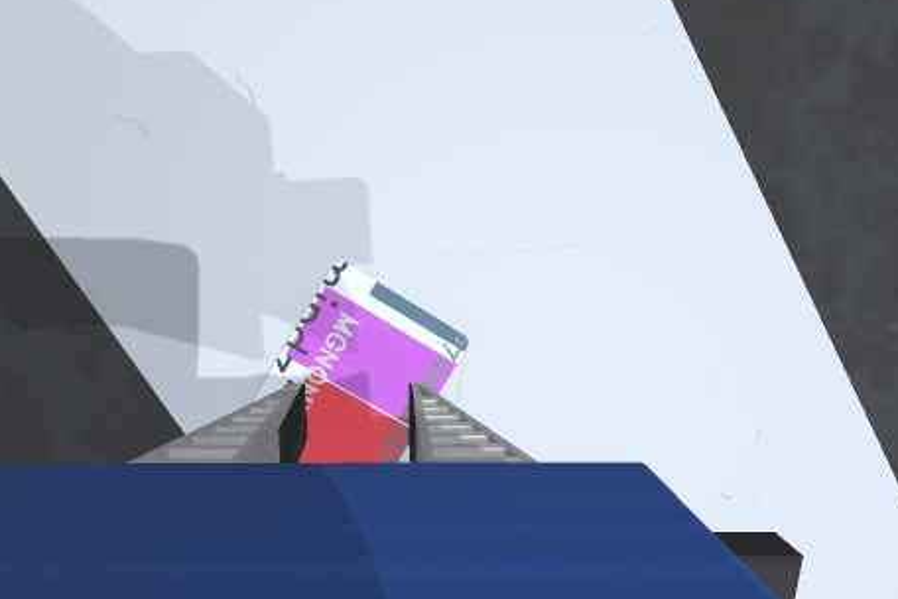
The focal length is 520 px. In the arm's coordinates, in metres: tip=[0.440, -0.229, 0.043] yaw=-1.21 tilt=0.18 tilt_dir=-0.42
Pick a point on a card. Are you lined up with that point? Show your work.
Card: pixel (361, 367)
Where the gripper would land: (350, 384)
Error right in the picture ≈ 0.004 m
Error up in the picture ≈ 0.006 m
Picture right, in the arm's axes = (cos(yaw), sin(yaw)) = (cos(-1.21), sin(-1.21)) = (0.353, -0.936)
Picture up, in the arm's axes = (-sin(yaw), cos(yaw)) = (0.936, 0.353)
Move = error right × picture right + error up × picture up = 0.004 × (0.353, -0.936) + 0.006 × (0.936, 0.353) = (0.007, -0.002) m
Goal = tip + move = (0.440, -0.229) + (0.007, -0.002) = (0.447, -0.231) m
Distance to move = √(0.007² + (-0.002)²) = 0.007 m
Lined up (within 0.02 m)? 0.007 < 0.02, so yes
